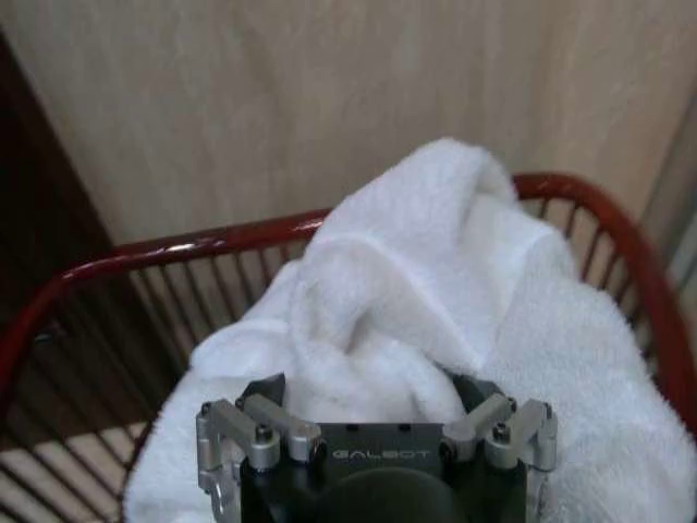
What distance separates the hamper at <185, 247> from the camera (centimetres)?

I'd estimate 26.3cm.

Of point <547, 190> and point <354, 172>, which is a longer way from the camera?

It would be point <354, 172>.

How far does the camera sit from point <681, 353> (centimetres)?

I'd estimate 18.3cm.

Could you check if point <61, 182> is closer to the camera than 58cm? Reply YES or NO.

YES.

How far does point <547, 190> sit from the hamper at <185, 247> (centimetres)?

They're about 27.7cm apart.

